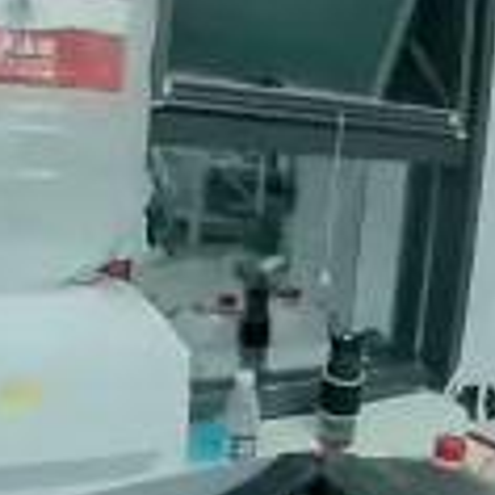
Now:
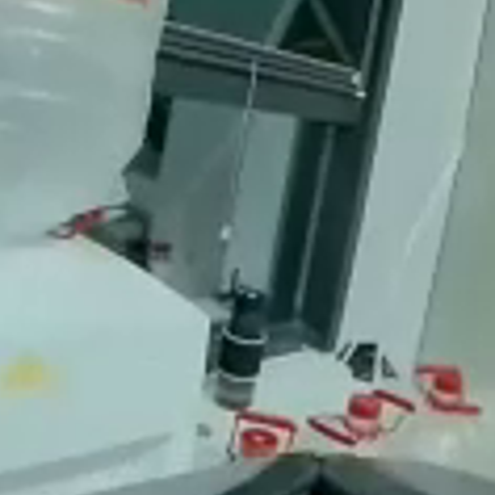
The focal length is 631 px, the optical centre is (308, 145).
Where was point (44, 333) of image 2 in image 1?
[33, 358]
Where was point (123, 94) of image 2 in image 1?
[114, 167]
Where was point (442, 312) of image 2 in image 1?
out of view
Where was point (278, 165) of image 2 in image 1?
[395, 210]
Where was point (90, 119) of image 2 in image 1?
[82, 189]
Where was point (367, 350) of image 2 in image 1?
[474, 391]
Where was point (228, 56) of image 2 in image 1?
[317, 111]
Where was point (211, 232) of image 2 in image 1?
[318, 278]
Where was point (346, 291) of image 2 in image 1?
[461, 332]
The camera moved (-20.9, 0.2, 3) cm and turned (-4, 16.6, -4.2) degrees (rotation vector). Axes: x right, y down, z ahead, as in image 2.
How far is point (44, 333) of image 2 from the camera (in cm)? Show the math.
Same point in image 1: (33, 358)
Lens distortion: too large to triangulate
Depth ≈ 39.9 cm
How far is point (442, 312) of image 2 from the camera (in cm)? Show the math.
Same point in image 1: out of view, so can't triangulate
Depth ≈ 146.9 cm
